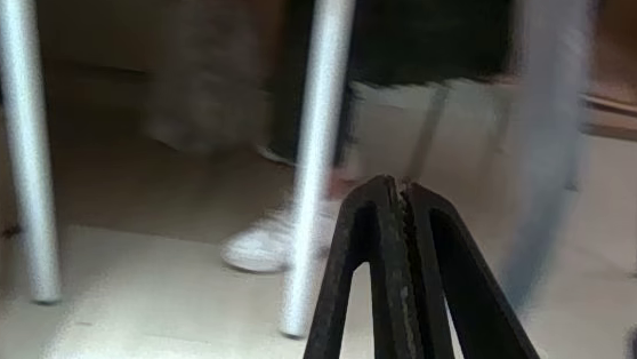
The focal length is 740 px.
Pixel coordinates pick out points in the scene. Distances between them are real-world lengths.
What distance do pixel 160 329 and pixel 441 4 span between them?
2.556 feet

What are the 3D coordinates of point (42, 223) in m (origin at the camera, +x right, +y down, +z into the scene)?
(-0.474, 0.078, 1.277)

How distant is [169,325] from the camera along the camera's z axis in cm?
133.5

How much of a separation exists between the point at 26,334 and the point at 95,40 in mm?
1152

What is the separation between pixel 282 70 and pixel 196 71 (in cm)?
40.5

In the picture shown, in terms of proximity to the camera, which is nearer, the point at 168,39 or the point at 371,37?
the point at 371,37

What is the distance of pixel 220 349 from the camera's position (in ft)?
4.29

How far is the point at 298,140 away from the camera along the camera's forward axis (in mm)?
1465

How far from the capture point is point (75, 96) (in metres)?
2.00

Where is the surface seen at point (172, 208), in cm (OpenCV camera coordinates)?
(-32.1, 6.7, 164.1)

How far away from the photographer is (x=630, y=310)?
1.57 m

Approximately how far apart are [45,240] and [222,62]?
68.0 centimetres

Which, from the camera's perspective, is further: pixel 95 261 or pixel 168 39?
pixel 168 39

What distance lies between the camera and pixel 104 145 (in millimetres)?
1816

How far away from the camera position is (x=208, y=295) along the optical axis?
55.86 inches

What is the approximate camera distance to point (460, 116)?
229.3cm
